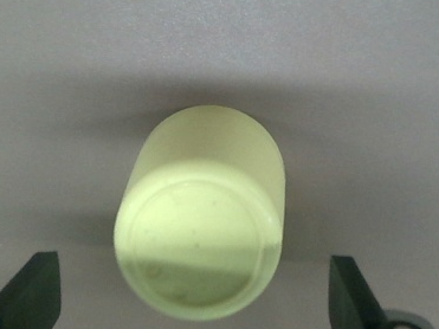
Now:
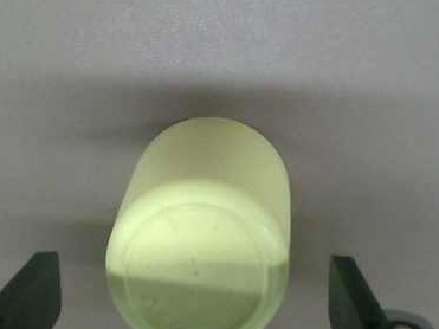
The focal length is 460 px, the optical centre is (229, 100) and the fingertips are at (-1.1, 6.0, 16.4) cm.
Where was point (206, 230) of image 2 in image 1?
[206, 204]
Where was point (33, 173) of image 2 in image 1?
[42, 160]
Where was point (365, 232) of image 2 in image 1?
[359, 216]
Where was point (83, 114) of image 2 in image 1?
[89, 103]
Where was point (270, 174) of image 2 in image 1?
[266, 157]
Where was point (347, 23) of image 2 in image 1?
[338, 15]
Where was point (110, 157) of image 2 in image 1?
[115, 144]
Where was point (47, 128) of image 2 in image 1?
[55, 117]
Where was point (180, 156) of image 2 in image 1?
[182, 139]
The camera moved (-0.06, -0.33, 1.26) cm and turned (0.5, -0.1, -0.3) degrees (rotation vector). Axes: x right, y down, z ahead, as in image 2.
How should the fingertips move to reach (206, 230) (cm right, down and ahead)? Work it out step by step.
Same point in image 1: (206, 204)
Lens distortion: small
Without the rotation = (206, 204) rotated by (-0.5, 0.1, 0.3) degrees = (206, 208)
Shift in y = 208 - 230 = -22 px
Pixels from centre = 208 - 100 = 108 px
Depth = (focal length × move down - pixels from centre × move ahead) / shift = (460 × (-0.33) - 108 × 1.26) / (-22) = (-151.8 - 136.08) / (-22) = -287.88 / (-22) = 13.1 cm
Right of the camera = (x - centre x) × depth / focal length = (206 - 229) × 13.1 / 460 = -0.7 cm
Down from the camera = (y - centre y) × depth / focal length = (230 - 100) × 13.1 / 460 = 3.7 cm
From the fingertips = (right, down, depth) - fingertips = (-0.7, 3.7, 13.1) - (-1.1, 6.0, 16.4) = (0.4, -2.3, -3.3) cm
Between the fingers? no
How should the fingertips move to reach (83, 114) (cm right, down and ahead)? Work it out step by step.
Same point in image 1: (89, 103)
Lens distortion: small
Without the rotation = (89, 103) rotated by (-0.5, 0.1, 0.3) degrees = (90, 106)
Shift in y = 106 - 114 = -8 px, too small to triangulate
Depth by eye ≈ 21.5 cm
Right of the camera = (x - centre x) × depth / focal length = (83 - 229) × 21.5 / 460 = -6.8 cm
Down from the camera = (y - centre y) × depth / focal length = (114 - 100) × 21.5 / 460 = 0.7 cm
From the fingertips = (right, down, depth) - fingertips = (-6.8, 0.7, 21.5) - (-1.1, 6.0, 16.4) = (-5.7, -5.3, 5.1) cm
Between the fingers? no
